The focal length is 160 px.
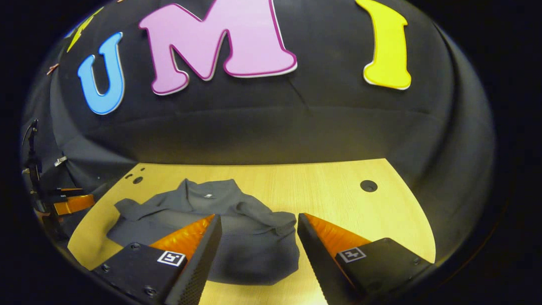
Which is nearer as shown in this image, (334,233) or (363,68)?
(334,233)

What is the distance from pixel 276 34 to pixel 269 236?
450 millimetres

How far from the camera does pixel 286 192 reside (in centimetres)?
42.1

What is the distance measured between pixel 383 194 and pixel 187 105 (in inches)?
23.19

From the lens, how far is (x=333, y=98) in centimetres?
33.3

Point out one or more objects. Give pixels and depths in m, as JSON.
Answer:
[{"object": "table", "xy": [332, 200], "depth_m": 0.375}]

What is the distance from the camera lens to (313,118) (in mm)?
383

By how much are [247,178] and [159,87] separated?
39.5cm

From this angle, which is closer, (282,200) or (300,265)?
(300,265)

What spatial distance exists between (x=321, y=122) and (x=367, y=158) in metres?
0.264

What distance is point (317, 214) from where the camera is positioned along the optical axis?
34.3 centimetres

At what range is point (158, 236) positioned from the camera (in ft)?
0.926

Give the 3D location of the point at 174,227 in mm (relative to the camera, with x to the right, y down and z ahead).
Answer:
(-241, 224, 316)

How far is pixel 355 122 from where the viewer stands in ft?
1.253

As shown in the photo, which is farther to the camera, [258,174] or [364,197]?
[258,174]

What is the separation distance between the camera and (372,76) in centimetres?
27.1

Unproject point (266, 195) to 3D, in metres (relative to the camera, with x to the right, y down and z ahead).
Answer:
(-0.011, 0.133, 0.418)

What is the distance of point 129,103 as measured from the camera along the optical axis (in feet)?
1.021
